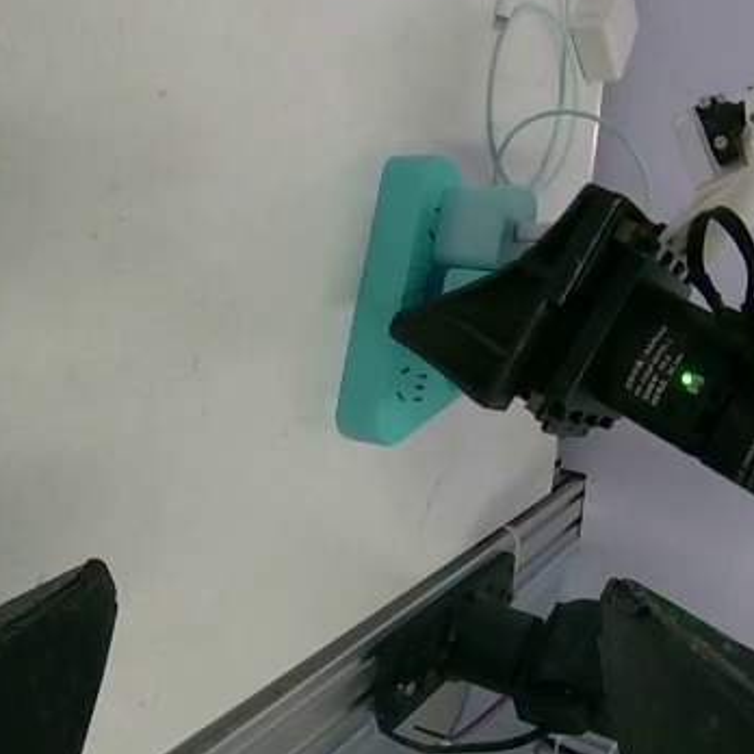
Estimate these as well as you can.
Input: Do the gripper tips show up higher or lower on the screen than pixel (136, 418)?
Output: lower
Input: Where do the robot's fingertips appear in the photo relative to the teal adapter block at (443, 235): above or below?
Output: below
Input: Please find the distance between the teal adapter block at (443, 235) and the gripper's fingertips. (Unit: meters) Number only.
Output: 0.32
